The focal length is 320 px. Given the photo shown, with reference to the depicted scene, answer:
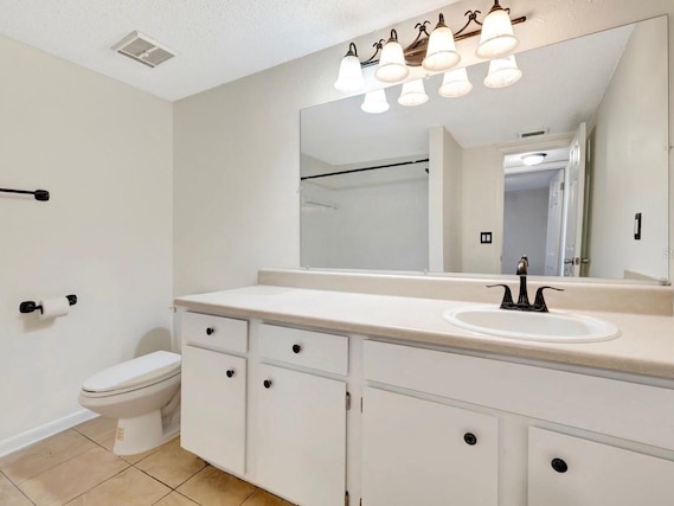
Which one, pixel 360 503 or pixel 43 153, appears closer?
pixel 360 503

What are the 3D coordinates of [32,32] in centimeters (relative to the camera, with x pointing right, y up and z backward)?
(-154, 112, -161)

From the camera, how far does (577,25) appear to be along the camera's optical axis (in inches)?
46.9

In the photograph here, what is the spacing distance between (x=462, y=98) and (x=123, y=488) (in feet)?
7.52

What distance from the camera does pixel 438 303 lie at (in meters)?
1.32

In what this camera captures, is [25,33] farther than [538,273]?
Yes

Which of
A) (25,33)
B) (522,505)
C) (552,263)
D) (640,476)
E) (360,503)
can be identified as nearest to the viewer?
(640,476)

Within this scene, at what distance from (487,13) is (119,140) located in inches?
87.9

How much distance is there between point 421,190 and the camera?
1540mm

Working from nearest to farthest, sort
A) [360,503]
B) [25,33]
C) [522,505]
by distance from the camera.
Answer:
[522,505] < [360,503] < [25,33]

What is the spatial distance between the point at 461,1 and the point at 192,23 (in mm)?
1262

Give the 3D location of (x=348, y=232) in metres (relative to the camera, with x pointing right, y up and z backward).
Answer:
(0.07, 0.11, -1.74)

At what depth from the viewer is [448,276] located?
1462 mm

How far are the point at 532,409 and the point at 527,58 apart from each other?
1.31 meters

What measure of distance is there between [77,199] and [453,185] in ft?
7.07

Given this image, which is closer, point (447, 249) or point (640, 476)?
point (640, 476)

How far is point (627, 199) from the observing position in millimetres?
1157

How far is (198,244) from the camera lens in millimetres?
2280

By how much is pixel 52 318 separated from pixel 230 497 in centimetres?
139

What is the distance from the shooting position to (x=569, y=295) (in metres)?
1.19

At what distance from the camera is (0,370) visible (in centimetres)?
165

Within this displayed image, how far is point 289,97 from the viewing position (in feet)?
6.13

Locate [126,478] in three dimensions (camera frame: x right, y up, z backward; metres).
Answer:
(-0.97, -1.04, -1.47)
